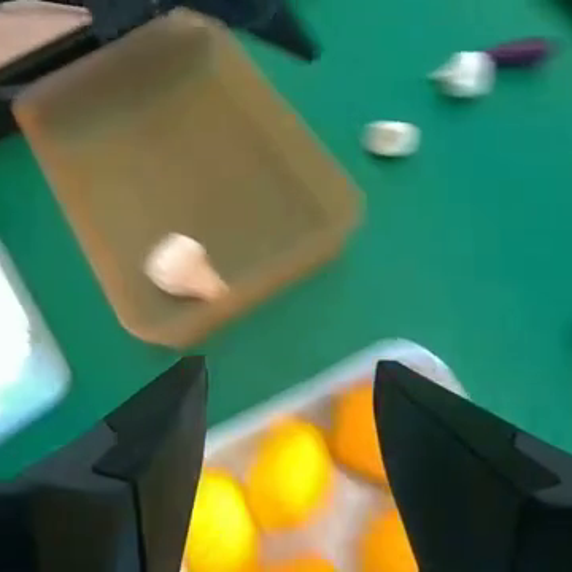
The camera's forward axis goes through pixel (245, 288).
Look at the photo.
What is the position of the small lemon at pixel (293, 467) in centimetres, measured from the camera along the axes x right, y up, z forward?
[2.8, -10.9, 31.1]
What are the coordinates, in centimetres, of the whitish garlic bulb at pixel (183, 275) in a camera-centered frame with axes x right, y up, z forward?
[-4.8, 0.9, 38.5]
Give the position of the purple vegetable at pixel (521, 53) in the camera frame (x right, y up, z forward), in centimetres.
[23.7, 20.3, 44.2]
